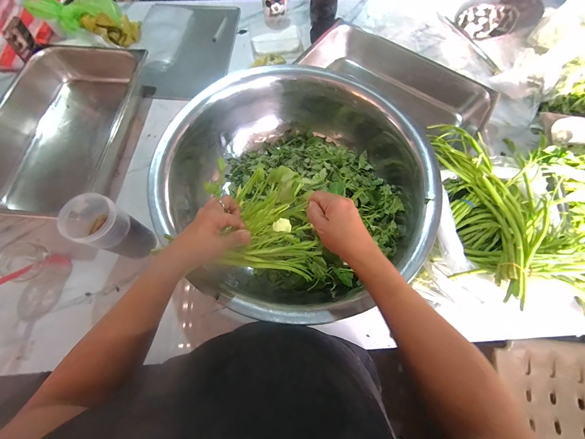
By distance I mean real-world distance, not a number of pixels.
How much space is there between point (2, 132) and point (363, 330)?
100.8 cm

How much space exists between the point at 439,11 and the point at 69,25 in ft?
4.35

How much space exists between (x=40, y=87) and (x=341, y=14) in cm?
103.3

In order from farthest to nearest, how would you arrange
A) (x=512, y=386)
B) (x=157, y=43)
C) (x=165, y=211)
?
(x=157, y=43) → (x=512, y=386) → (x=165, y=211)

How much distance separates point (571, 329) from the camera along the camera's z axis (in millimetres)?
499

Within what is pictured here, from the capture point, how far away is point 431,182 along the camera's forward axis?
0.51m

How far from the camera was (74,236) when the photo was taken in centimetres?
43.8

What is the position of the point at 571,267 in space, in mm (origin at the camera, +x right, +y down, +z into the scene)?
(517, 88, 463)

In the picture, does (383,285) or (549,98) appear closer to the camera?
(383,285)

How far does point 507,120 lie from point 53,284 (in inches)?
51.04

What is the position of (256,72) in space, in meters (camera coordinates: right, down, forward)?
(-0.085, -0.341, 0.583)

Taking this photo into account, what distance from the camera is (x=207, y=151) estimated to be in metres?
0.62

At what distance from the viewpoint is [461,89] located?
71.8cm

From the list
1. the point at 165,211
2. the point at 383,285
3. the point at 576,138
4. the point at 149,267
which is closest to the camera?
the point at 383,285

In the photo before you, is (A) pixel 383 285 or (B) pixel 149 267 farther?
(B) pixel 149 267

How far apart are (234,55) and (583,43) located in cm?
112.1

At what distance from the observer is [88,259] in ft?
1.93

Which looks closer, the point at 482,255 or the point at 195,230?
the point at 195,230

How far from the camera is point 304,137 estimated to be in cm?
69.5

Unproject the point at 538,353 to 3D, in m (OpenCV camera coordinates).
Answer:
(0.772, 0.420, 0.787)

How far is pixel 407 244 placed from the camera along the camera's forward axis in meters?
0.47

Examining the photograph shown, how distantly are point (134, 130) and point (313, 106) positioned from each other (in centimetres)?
53.9

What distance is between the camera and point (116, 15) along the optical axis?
0.86 metres
